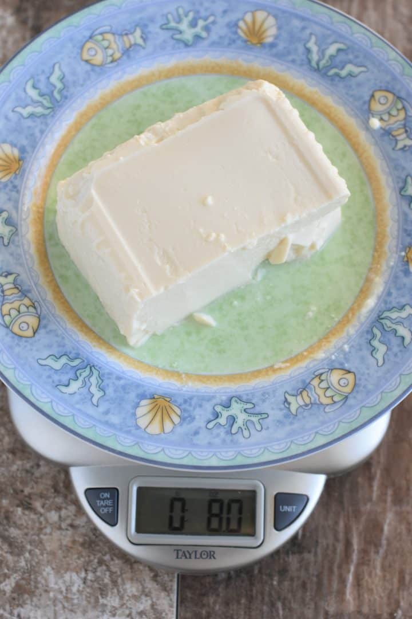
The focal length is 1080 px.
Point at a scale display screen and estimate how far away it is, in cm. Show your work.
Pixel: (195, 512)
Edges: (137, 509), (255, 513)
Apparent size = sqrt((255 - 137)^2 + (513 - 509)^2) = 118 px
Real size ≈ 4.7 cm
Depth = focal length * real size / apparent size = 1080 * 4.7 / 118 = 43.0 cm
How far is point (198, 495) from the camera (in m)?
0.43
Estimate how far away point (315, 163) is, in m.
0.43
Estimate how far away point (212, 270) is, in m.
0.42
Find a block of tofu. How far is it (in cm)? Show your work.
Pixel: (197, 207)
Edges: (79, 269), (319, 145)
Apparent size = sqrt((319 - 79)^2 + (269 - 145)^2) = 270 px
Real size ≈ 10.7 cm
Depth = focal length * real size / apparent size = 1080 * 10.7 / 270 = 42.8 cm
